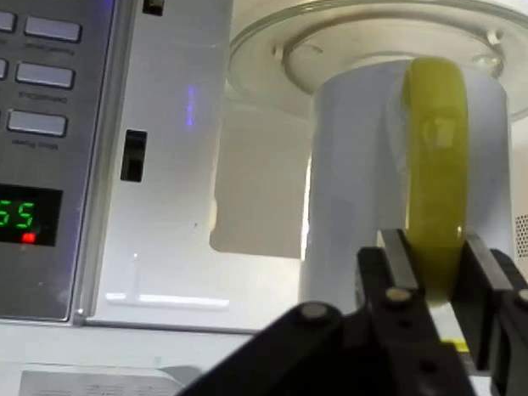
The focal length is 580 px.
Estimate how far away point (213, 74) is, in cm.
30.3
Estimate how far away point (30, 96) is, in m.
0.25
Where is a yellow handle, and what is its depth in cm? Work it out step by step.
Pixel: (435, 94)
Opposite edges: (434, 58), (440, 299)
Size in pixels = √((440 - 434)² + (299 - 58)²) = 241 px
Real size ≈ 7.0 cm
Distance = focal length · real size / size in pixels = 580 · 7.0 / 241 = 16.8 cm
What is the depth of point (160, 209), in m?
0.28
